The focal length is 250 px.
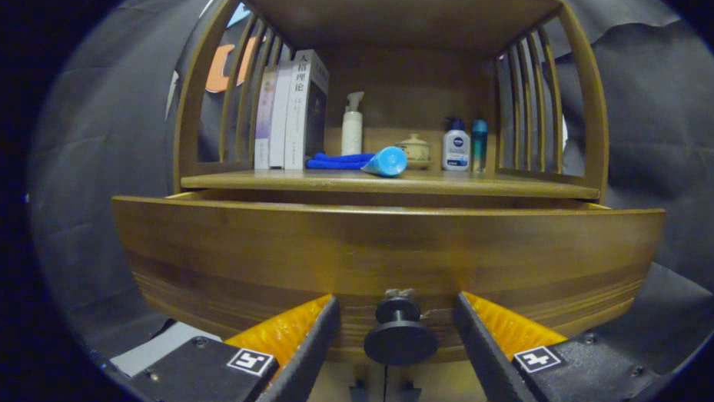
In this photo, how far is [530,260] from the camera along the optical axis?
12.6 centimetres

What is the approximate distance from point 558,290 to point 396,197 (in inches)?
6.99

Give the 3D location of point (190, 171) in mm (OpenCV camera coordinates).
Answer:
(-224, -43, 269)

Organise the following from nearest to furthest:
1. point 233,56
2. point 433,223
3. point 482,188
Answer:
1. point 433,223
2. point 482,188
3. point 233,56

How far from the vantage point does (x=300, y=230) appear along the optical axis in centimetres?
13.9

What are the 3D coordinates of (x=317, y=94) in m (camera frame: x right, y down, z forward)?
(-0.089, -0.252, 0.467)

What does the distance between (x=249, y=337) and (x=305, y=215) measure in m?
0.081

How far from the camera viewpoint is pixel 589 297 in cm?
12.4

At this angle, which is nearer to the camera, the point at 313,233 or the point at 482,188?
the point at 313,233

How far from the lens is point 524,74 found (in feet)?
1.129

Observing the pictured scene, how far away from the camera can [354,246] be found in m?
0.137

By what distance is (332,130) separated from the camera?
558mm

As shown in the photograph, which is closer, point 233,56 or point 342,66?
point 342,66

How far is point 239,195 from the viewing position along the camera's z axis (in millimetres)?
258

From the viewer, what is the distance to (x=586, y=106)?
19.6 centimetres

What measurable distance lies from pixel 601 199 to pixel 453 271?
25.4cm

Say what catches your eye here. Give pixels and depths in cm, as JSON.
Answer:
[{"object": "drawer", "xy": [390, 259], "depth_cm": 13.6}, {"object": "cabinet", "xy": [390, 75], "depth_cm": 52.0}, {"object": "dark round knob", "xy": [400, 336], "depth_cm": 10.1}, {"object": "white spray bottle", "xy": [352, 124], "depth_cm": 50.5}, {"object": "white pump bottle", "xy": [456, 146], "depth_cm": 50.0}, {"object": "small lidded pot", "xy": [415, 147], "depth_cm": 47.3}]

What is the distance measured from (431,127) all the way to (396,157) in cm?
35.5
